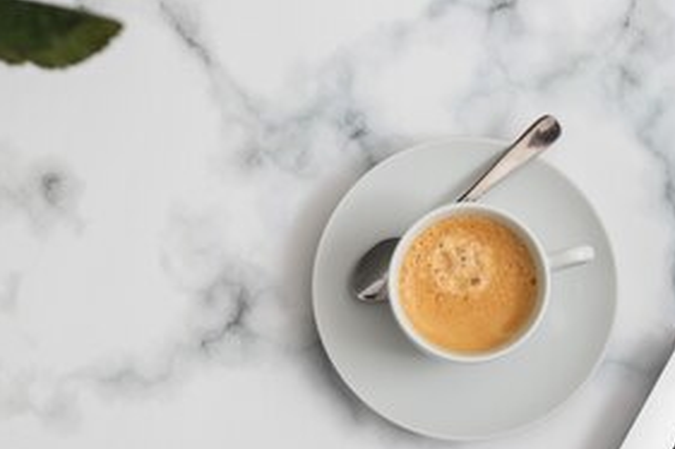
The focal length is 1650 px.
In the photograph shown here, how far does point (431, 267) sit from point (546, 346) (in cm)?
8

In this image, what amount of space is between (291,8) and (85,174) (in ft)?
0.49

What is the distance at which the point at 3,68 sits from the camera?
91cm

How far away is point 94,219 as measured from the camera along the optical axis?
91 cm

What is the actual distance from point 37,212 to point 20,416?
0.37ft

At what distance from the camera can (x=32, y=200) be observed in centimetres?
91

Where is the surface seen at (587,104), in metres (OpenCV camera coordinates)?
(0.14, -0.07, 0.93)

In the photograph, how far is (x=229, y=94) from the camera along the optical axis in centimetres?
92

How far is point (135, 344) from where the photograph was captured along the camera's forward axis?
903 millimetres

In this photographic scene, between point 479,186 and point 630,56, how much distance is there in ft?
0.40

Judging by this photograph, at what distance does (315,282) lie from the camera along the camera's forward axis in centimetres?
90

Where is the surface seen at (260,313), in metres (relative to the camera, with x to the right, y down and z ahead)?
(-0.04, 0.05, 0.91)

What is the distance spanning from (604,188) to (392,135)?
0.40ft

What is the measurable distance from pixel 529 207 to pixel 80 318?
10.0 inches

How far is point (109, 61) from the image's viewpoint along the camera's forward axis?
919 mm

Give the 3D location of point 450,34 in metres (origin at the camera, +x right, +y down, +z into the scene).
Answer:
(0.06, -0.11, 0.93)

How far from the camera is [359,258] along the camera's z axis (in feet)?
2.96

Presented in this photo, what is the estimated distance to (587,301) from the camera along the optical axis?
0.91 m
